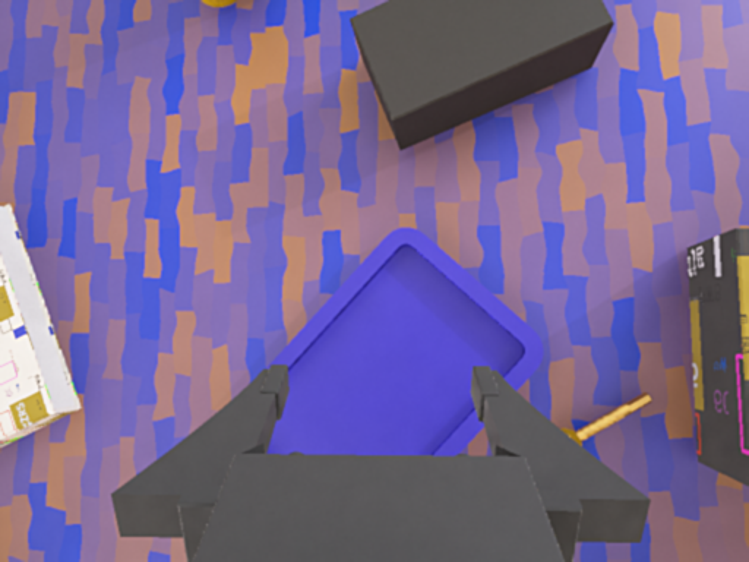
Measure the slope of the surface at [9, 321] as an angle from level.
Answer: 0°.
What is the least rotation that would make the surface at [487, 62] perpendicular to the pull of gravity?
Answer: 0°.
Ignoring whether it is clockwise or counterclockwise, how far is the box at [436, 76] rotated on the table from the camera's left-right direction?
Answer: 21°.
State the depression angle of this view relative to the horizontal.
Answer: 79°.
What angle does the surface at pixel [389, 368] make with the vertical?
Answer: 90°.
